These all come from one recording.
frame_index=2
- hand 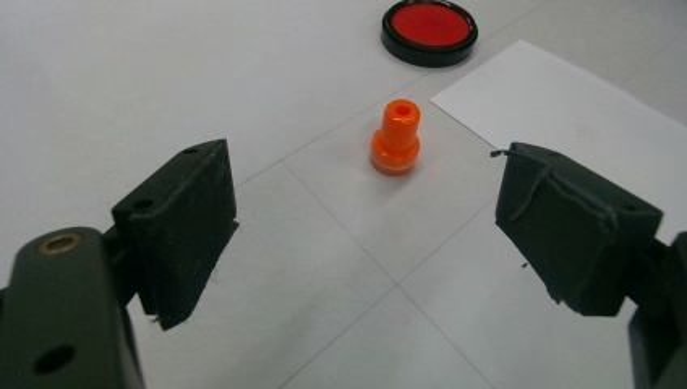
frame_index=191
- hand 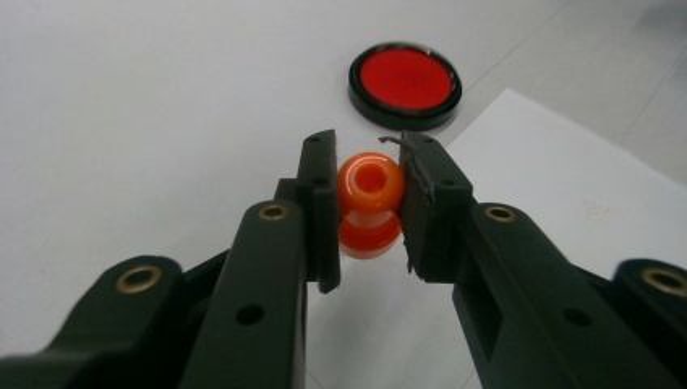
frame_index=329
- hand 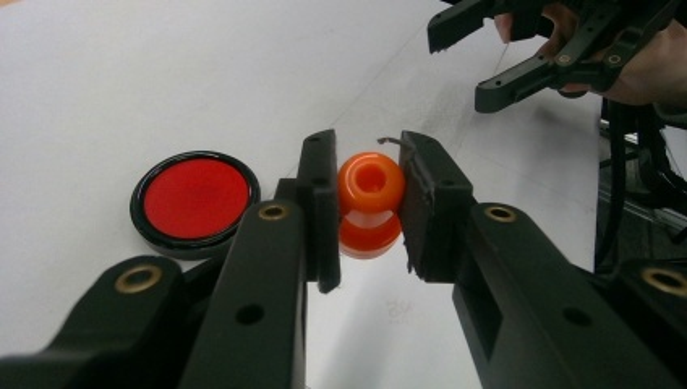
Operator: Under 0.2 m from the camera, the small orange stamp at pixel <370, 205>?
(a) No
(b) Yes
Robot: (b) Yes
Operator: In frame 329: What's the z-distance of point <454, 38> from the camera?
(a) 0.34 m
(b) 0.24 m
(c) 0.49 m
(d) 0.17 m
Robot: (b) 0.24 m
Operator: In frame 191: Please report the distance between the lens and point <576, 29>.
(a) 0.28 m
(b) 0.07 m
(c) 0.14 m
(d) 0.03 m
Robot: (a) 0.28 m
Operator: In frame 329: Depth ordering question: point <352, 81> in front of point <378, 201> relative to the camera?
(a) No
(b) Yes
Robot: (a) No
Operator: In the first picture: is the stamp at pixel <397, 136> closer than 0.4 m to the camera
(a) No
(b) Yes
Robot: (b) Yes
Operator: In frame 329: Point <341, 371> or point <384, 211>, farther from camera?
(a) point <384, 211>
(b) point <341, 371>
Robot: (b) point <341, 371>
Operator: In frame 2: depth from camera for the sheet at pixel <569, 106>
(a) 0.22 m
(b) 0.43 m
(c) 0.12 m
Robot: (a) 0.22 m
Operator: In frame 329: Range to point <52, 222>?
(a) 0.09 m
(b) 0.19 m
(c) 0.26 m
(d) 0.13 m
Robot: (b) 0.19 m
